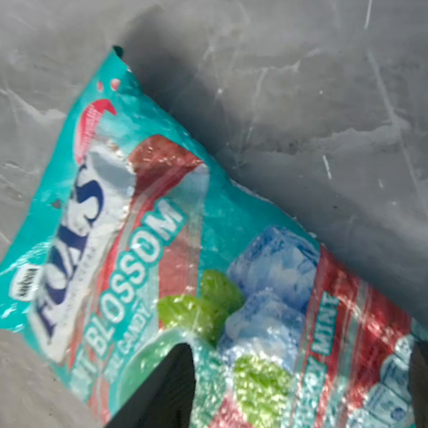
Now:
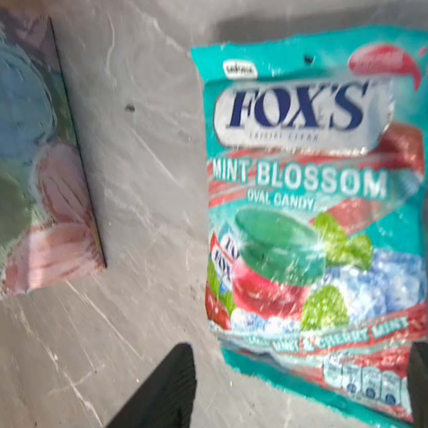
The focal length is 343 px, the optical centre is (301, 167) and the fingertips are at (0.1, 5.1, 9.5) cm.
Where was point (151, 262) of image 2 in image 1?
[2, 339]
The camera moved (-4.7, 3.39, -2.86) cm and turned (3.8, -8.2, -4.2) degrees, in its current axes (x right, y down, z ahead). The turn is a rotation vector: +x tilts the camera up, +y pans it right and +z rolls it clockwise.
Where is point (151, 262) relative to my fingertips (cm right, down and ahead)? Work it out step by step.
Match in image 1: (2, 339)
Lens distortion: small
With the camera's turn undone = (2, 339) rotated by (-3.8, 8.2, 4.2) degrees = (61, 329)
Shift in x = 61 - 151 = -90 px
Pixels from centre = 61 - 301 = -240 px
Depth = (focal length * move right - pixels from centre * move ahead) / shift = (343 * (-4.7) - (-240) * (-2.86)) / (-90) = (-1612.1 - 686.4) / (-90) = -2298.5 / (-90) = 25.5 cm
Right of the camera: about -11.2 cm
Down from the camera: about 6.7 cm
Offset = (right, down, depth) - fingertips = (-11.2, 6.7, 25.5) - (0.1, 5.1, 9.5) = (-11.3, 1.6, 16.0) cm
Is that point where the fingertips would close? no
